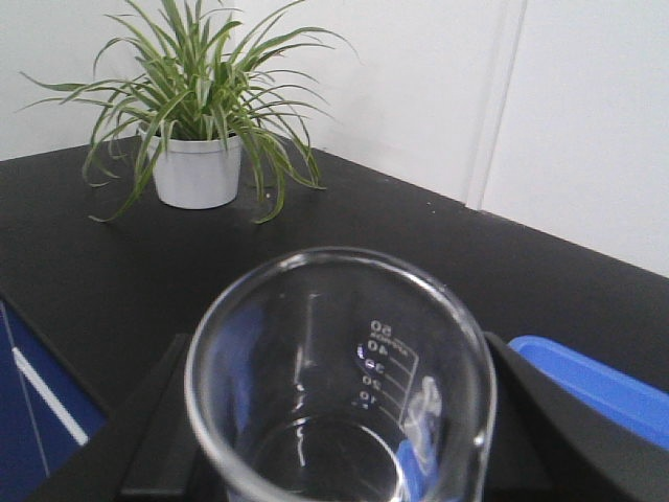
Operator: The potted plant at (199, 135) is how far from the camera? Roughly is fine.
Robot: About 86 centimeters from the camera.
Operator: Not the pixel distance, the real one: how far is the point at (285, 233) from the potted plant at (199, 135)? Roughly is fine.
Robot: My estimate is 22 centimeters.
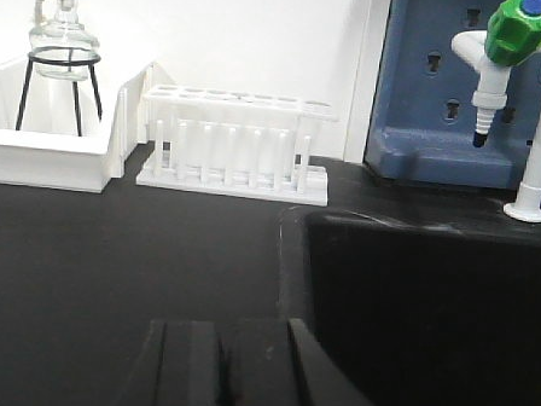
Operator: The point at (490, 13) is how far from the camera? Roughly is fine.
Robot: About 75 centimeters from the camera.
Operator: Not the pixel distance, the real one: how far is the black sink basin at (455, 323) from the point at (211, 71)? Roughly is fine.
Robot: My estimate is 44 centimeters.
